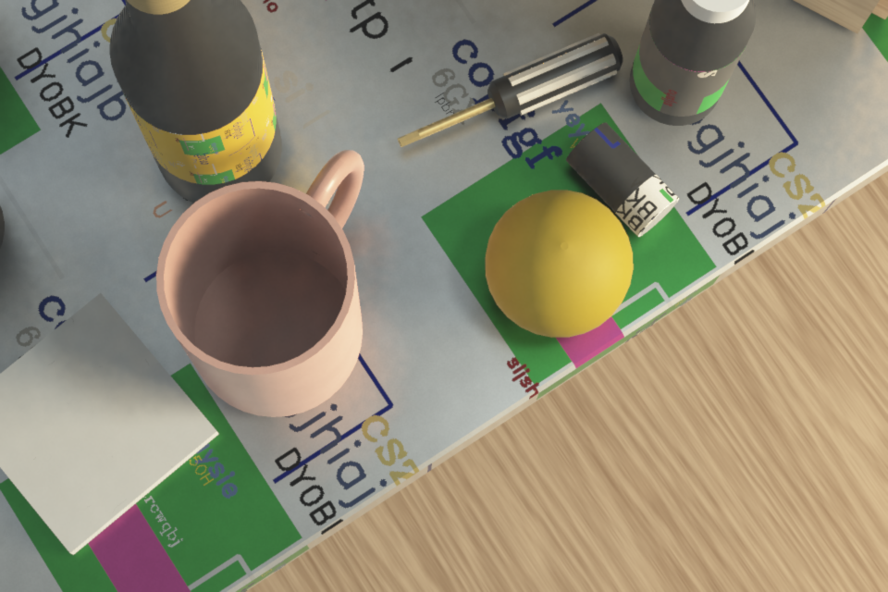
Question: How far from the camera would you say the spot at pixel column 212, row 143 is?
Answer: 78.8 cm

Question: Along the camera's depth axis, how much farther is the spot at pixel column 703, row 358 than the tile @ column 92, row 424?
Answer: 93.7 cm

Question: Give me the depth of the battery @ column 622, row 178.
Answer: 86.5 cm

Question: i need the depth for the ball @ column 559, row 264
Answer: 81.4 cm

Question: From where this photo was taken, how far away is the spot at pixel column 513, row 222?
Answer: 82.9 cm

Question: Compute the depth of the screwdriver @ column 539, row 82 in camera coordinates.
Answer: 88.0 cm

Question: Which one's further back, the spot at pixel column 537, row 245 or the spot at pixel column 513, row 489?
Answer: The spot at pixel column 513, row 489

